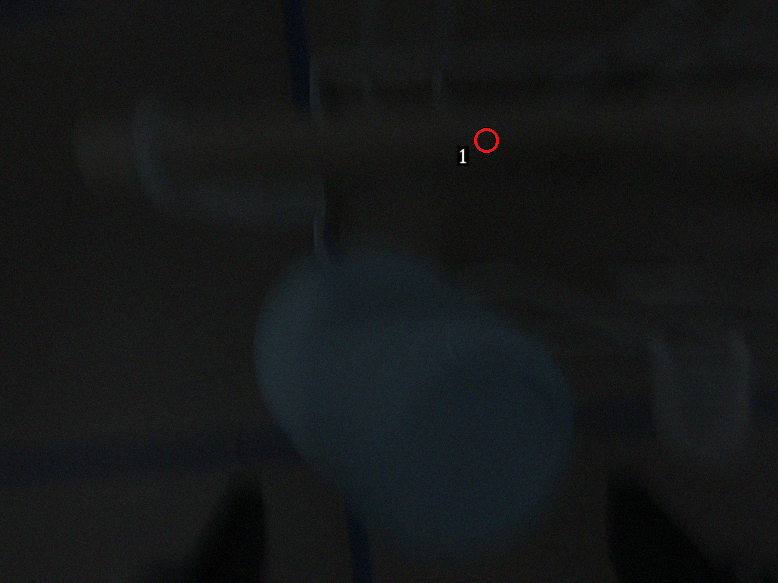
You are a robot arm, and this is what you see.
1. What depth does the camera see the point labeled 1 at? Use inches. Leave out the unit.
4
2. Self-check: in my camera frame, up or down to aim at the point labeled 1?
up
